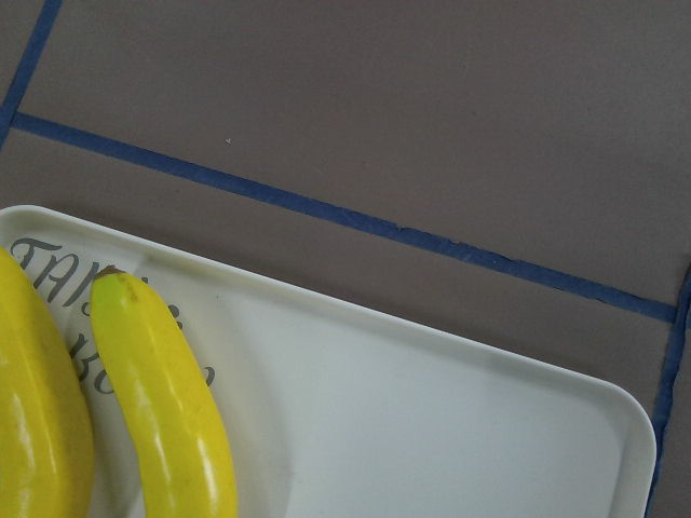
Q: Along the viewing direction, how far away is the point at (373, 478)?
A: 10.5 inches
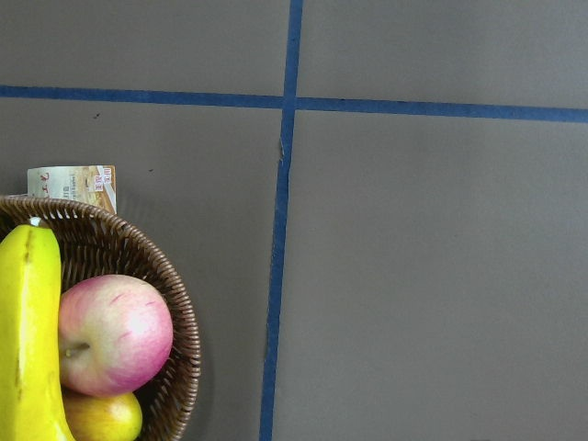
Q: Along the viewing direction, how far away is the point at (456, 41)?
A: 12.9 inches
